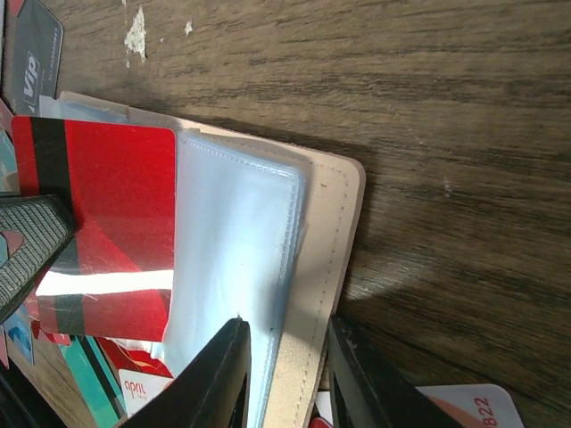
(1) Printing this photo line by line beginning at the top, would the dark card seen at column 38, row 30 start printing earlier than the pale stitched wallet seen at column 334, row 177?
a: yes
b: no
Solution: a: yes
(2) If y coordinates were measured upward from the bottom edge of the photo, which of the pale stitched wallet seen at column 334, row 177 or the dark card seen at column 38, row 30 would have the smaller y?
a: the pale stitched wallet
b: the dark card
Solution: a: the pale stitched wallet
(3) Suppose wrapping paper unrolled sideways across the frame reached the pale stitched wallet seen at column 334, row 177 first and the dark card seen at column 38, row 30 second. Which edge, right or left, did it start at?
a: right
b: left
Solution: a: right
(4) When listing objects in order starting from the image's left edge, does the dark card seen at column 38, row 30 come after or before the gripper?
a: before
b: after
Solution: a: before
(5) If the dark card seen at column 38, row 30 were perfectly sharp in this shot, would any blur on the pale stitched wallet seen at column 334, row 177 come from it being in front of the focus or behind the focus?
a: in front of the focus
b: behind the focus
Solution: a: in front of the focus
